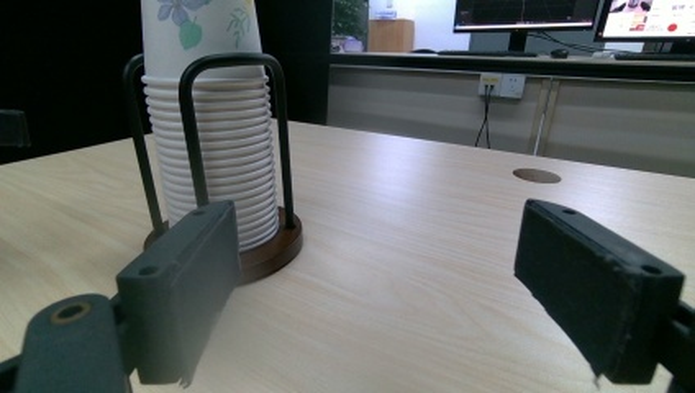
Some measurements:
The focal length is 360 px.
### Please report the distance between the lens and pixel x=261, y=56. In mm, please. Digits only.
195

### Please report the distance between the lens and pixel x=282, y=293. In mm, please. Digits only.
209

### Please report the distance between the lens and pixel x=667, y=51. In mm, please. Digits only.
1428

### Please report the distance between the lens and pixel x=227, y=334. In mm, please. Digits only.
179

